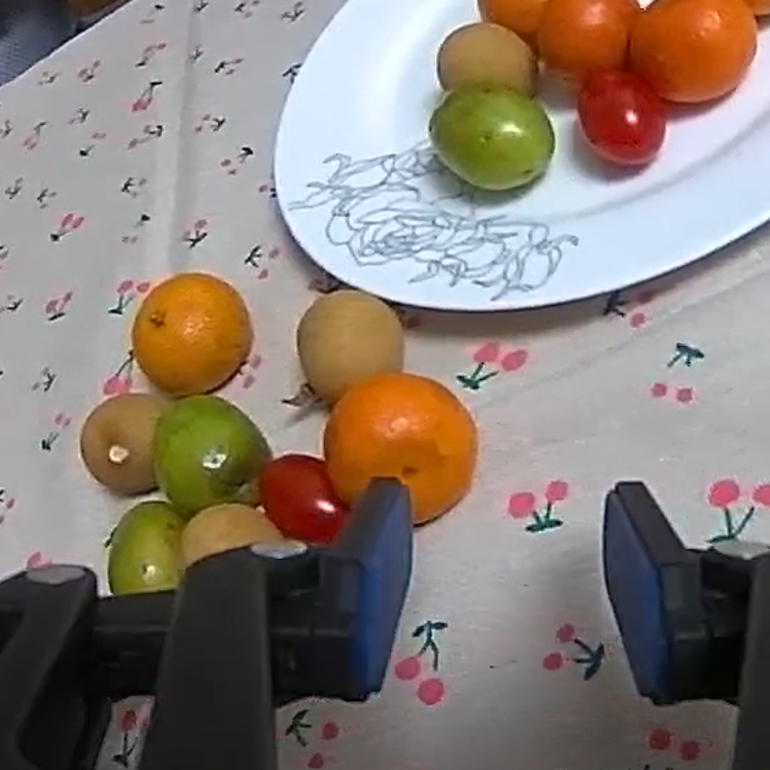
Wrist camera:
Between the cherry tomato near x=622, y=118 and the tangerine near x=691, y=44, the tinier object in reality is the cherry tomato.
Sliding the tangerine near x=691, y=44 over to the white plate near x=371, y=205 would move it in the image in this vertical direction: down.
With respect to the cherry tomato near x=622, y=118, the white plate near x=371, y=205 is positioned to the left in the frame.
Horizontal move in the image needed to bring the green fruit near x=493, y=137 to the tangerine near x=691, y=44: right.
